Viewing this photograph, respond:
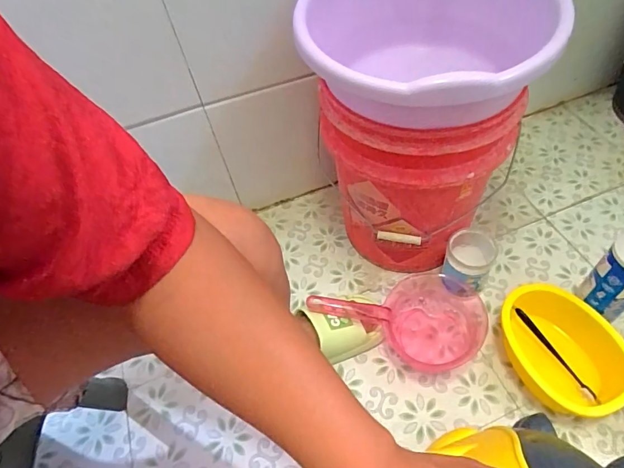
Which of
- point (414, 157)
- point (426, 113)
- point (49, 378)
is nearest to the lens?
point (49, 378)

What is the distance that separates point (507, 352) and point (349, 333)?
277mm

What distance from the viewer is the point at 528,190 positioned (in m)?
0.910

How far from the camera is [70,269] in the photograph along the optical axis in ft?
0.688

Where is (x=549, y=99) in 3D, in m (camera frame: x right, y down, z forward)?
(0.660, -0.372, 1.090)

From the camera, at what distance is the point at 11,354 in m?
0.344

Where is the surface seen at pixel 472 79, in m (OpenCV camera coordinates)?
(0.171, -0.164, 0.424)

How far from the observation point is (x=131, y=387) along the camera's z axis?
0.764 m

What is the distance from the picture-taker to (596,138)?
0.974 m

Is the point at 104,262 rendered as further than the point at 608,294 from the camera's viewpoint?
No

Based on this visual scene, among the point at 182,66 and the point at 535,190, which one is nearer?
the point at 182,66

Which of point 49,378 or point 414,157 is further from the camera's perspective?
point 414,157

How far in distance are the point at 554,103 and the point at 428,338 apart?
807 mm

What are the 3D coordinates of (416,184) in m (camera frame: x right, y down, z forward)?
(0.151, -0.071, 0.580)

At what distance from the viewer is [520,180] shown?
93.3 centimetres

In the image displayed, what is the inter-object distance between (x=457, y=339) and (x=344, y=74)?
1.661ft

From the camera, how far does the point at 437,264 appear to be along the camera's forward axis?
792mm

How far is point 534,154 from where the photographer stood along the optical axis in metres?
0.973

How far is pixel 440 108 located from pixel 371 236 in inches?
13.49

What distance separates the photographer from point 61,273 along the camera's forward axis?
209mm

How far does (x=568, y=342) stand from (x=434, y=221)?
30.5 cm

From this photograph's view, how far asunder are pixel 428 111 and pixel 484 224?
1.607ft

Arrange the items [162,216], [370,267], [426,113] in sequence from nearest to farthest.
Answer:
[162,216] → [426,113] → [370,267]
